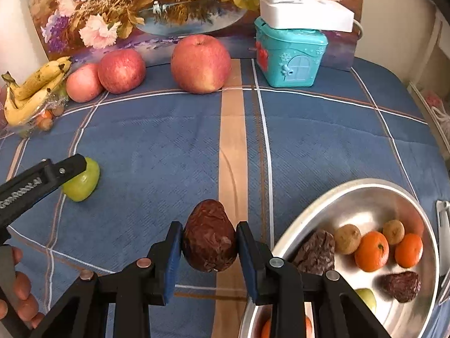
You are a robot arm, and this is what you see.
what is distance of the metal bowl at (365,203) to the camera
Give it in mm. approximately 130mm
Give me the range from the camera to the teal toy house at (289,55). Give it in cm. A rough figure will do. approximately 17cm
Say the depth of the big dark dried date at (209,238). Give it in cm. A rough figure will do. approximately 10cm
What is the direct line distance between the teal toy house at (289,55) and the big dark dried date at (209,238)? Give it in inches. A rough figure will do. approximately 8in
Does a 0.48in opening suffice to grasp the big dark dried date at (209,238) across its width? no
